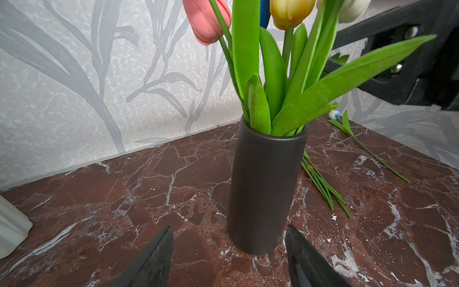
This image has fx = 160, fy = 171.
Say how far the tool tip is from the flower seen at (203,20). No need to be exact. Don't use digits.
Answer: Fourteen centimetres
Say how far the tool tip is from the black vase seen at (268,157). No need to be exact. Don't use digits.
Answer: Nine centimetres
